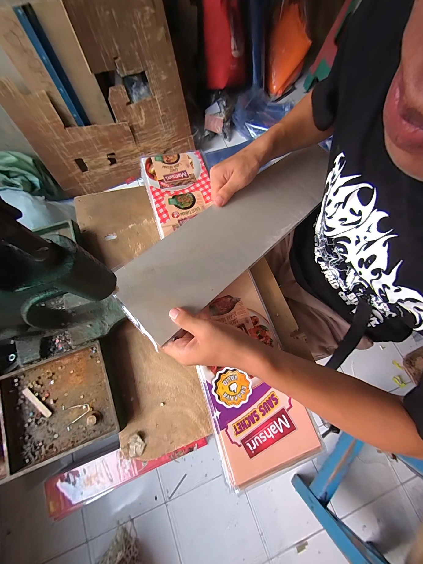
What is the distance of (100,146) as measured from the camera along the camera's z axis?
3.672 feet

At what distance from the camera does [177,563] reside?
828 mm

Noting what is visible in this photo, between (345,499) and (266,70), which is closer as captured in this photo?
(345,499)

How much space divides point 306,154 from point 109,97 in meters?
1.124

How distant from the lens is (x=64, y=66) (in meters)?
0.887

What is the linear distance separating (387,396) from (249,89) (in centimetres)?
203.9

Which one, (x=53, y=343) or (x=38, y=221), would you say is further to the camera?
(x=38, y=221)

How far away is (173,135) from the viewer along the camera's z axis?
123.9 cm

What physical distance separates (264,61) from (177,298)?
2.208m

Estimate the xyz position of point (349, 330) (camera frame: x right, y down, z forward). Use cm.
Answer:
(27.9, 9.7, 41.0)

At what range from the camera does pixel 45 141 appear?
1.004 m

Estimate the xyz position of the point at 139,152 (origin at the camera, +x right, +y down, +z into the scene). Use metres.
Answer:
(-0.427, -0.774, 1.207)

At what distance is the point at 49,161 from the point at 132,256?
3.739 ft

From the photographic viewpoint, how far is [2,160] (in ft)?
3.244

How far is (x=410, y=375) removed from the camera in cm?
103.5

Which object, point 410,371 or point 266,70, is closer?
point 410,371

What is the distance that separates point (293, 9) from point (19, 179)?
7.453ft

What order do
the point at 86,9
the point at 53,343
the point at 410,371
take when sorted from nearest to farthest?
1. the point at 53,343
2. the point at 86,9
3. the point at 410,371

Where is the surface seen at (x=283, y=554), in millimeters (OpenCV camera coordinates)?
(298, 1130, 840)

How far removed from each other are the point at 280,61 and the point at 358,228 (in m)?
2.196

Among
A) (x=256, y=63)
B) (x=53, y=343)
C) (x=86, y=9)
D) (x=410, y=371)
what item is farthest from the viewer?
(x=256, y=63)

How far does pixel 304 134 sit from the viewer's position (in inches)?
15.33

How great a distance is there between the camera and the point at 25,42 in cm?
80.9
